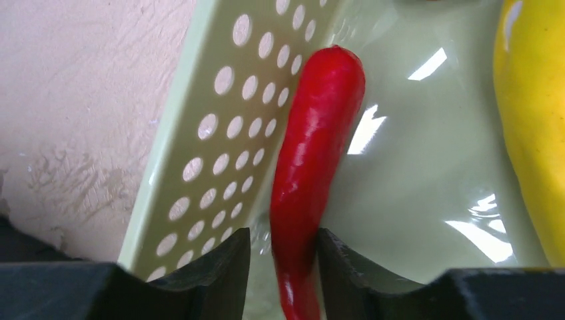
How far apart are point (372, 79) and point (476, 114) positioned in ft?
0.152

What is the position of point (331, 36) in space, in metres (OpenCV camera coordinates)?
(0.020, -0.059, 0.134)

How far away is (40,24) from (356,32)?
221 mm

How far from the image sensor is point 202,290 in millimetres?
64

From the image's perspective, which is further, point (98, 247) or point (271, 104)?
point (98, 247)

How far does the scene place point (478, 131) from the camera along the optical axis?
123 mm

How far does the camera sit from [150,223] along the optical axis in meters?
0.086

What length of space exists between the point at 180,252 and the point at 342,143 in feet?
0.254

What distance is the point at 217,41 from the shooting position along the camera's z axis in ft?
0.247

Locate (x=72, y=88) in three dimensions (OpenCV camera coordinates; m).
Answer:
(-0.150, -0.052, 0.199)

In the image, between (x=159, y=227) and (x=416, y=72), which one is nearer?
(x=159, y=227)

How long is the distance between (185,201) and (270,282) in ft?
0.298

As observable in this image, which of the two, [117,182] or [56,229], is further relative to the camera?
[56,229]

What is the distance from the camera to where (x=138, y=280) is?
3.9 centimetres

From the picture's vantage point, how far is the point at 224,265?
0.089 m

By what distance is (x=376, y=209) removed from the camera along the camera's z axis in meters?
0.141

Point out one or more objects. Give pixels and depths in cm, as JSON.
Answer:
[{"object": "red pepper", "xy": [316, 167], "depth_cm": 11.5}]

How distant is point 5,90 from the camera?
222mm
